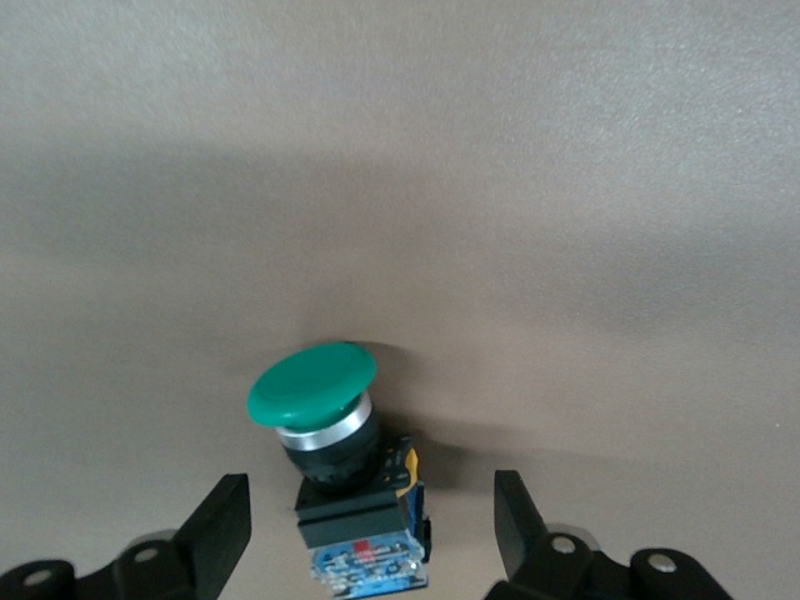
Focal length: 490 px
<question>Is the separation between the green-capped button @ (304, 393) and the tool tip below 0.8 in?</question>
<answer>No</answer>
